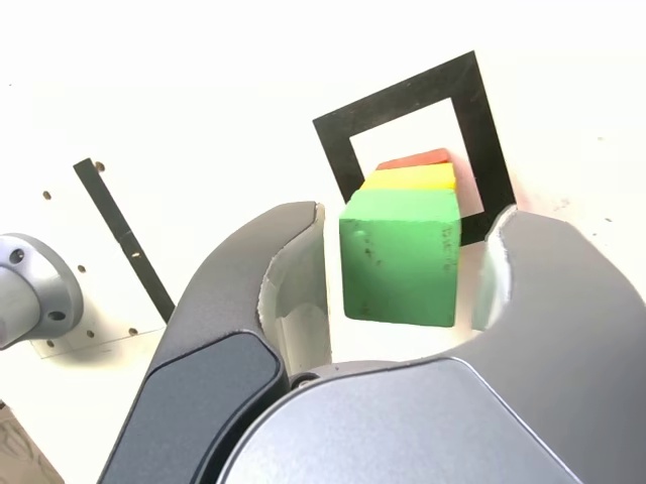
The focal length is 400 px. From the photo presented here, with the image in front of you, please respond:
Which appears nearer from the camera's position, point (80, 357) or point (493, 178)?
point (493, 178)

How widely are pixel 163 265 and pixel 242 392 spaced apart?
0.905 feet

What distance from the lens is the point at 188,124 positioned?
0.868 feet

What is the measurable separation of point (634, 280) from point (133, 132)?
0.34 metres

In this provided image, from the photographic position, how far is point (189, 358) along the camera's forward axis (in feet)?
0.23

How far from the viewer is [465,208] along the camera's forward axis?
23.9 cm

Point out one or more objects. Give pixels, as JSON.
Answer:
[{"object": "small matte green cube", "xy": [400, 256]}]

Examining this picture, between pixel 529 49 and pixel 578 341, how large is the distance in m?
0.19

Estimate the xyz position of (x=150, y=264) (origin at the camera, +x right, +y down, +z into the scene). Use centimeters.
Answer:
(-13.7, 1.8, 31.8)

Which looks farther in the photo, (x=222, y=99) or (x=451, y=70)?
(x=222, y=99)

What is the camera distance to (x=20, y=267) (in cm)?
32.9

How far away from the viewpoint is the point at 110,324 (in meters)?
0.36

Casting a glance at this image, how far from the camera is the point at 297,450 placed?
52mm

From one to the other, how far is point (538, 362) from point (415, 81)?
19.4 cm

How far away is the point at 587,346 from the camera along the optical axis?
0.06m

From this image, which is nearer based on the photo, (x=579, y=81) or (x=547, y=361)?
(x=547, y=361)

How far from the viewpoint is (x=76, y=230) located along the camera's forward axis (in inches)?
12.79

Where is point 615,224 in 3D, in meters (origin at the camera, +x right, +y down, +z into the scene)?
(0.167, -0.010, 0.221)
